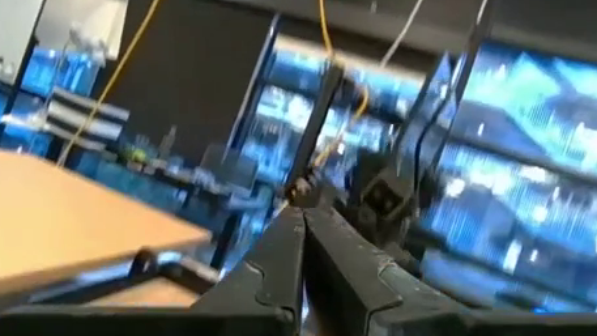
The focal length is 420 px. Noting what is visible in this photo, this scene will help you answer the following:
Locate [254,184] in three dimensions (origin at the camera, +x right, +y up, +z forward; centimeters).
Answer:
(-33.9, -12.5, 314.8)

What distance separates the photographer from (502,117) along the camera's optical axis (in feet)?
11.18

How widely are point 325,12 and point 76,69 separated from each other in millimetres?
2253

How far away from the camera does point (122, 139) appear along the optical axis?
8.180 ft

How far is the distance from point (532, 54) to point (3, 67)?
14.614 ft

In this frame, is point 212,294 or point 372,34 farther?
point 372,34

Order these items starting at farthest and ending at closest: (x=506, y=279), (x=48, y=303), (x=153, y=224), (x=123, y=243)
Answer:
(x=506, y=279), (x=153, y=224), (x=123, y=243), (x=48, y=303)

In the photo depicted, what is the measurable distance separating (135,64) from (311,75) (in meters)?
1.52

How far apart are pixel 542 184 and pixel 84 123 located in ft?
10.61

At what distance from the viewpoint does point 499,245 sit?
3.35m

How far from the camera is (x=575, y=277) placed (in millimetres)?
3261

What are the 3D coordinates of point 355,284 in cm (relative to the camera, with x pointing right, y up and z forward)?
(0.9, -1.8, 6.8)

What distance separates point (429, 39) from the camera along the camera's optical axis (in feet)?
11.11

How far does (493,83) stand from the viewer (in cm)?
343.4

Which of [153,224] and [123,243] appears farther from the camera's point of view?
[153,224]

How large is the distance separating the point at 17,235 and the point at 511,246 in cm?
340.8

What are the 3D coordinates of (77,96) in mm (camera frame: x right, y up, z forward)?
(-1274, 414, 2304)

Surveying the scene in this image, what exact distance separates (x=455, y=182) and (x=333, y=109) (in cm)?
244.5

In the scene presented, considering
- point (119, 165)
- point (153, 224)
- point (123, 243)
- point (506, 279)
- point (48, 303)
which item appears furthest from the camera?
point (506, 279)

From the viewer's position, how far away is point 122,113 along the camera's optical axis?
7.897 ft

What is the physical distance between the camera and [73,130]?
7.464ft

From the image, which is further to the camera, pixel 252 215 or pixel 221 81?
pixel 221 81

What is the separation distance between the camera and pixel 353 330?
67 millimetres
